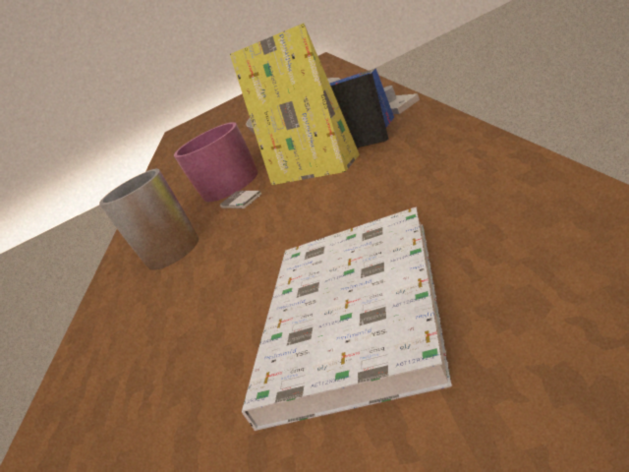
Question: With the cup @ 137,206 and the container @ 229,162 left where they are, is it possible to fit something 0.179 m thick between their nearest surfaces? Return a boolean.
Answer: False

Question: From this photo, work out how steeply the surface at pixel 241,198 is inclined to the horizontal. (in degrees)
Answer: 1 degree

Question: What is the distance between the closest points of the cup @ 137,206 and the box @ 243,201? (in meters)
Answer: 0.061 m

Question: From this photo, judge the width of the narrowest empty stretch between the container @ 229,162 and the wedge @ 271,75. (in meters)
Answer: 0.052 m

